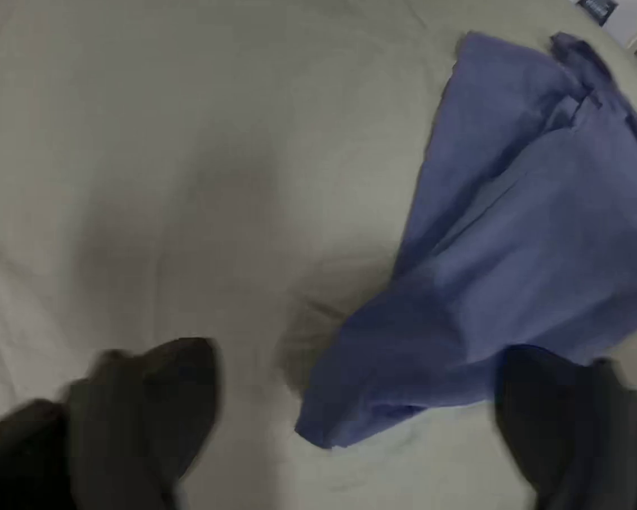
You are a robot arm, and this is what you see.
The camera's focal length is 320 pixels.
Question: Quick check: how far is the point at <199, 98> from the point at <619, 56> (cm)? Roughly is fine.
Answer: It comes to 108 cm.

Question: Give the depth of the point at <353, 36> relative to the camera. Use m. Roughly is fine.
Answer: About 0.21 m from the camera.

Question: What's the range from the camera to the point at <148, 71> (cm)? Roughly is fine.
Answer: It's about 16 cm away.

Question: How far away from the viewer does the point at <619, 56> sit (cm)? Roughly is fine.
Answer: Roughly 50 cm from the viewpoint.

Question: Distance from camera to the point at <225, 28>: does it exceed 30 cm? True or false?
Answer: false

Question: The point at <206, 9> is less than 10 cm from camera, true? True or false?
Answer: false

